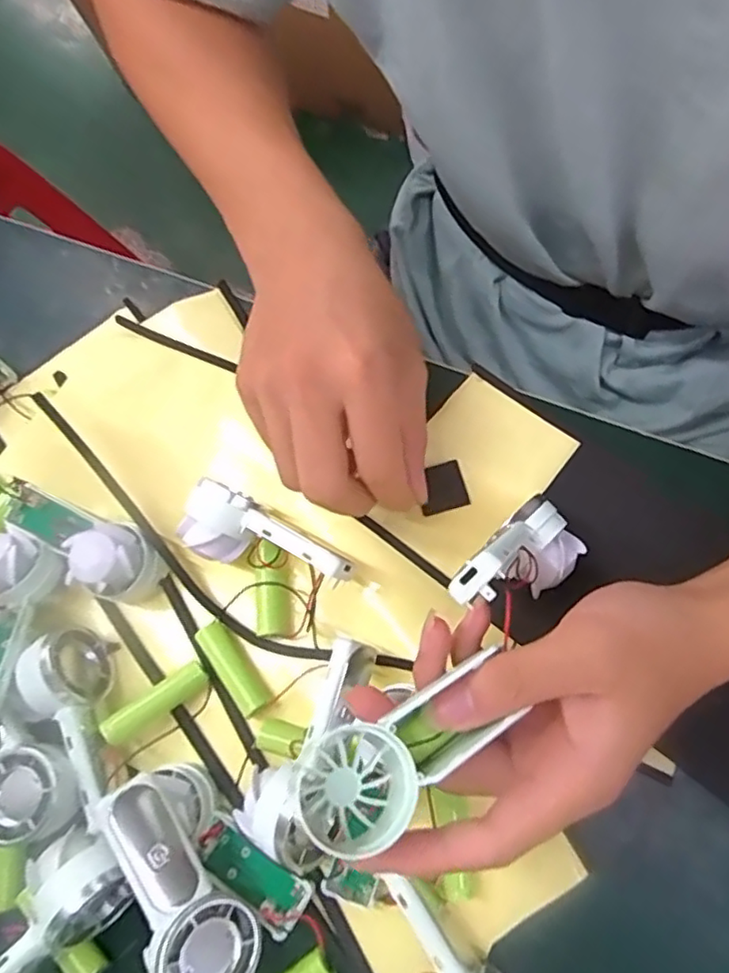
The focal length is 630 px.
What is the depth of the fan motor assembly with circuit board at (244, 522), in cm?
31.4
